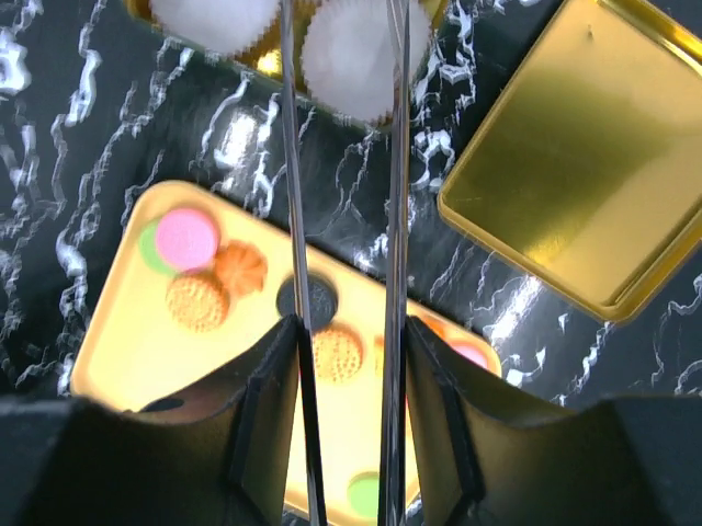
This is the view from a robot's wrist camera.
- How far does the hand need to go straight ahead to be even with the yellow tray located at (137, 356)? Measure in inches. Leave out the unit.
= 3.6
- Given the gripper's current pointing direction, how far ahead of the fingertips is the gold tin located at (576, 181)? Measure in inches. Leave out the unit.
= 6.3
- Must the end effector translate rightward to align with the yellow tray located at (137, 356)?
= no
